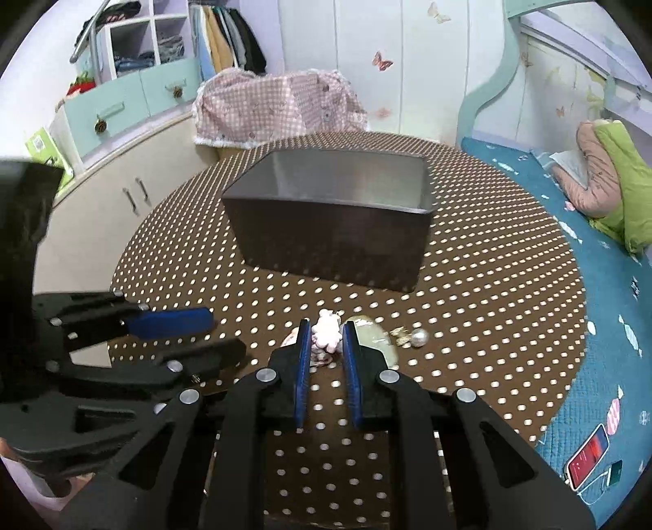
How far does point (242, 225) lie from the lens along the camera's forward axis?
17.1 centimetres

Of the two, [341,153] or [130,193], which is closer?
[341,153]

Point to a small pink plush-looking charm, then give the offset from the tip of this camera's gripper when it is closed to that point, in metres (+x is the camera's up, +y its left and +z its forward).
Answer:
[326,332], offset (0.001, 0.001, 0.000)

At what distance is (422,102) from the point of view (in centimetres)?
120.6

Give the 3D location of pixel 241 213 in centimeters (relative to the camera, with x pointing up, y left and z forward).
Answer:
(3.5, 5.7, 16.3)

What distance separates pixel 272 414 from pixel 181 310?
0.109m

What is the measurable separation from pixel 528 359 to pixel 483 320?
0.047m

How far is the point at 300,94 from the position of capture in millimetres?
849

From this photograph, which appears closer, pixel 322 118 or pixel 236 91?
pixel 236 91

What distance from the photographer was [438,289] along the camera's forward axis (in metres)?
0.172

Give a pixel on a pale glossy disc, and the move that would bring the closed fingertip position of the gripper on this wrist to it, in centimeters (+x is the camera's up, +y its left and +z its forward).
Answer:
(373, 332), offset (-0.3, -2.7, 1.2)

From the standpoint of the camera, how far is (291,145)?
42.7cm

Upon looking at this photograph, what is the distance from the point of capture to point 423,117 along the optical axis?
1272mm

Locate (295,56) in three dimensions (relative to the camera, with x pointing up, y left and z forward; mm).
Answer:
(1298, 189, 1161)

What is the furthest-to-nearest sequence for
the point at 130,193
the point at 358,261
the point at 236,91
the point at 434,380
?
the point at 236,91, the point at 130,193, the point at 358,261, the point at 434,380

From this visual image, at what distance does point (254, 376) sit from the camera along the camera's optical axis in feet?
0.240

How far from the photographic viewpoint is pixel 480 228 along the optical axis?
21.7 centimetres

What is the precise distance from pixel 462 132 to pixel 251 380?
1672mm

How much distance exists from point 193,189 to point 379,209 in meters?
0.320

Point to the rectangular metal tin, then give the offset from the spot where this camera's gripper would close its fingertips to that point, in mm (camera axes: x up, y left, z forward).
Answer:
(334, 241), offset (51, -5, 25)
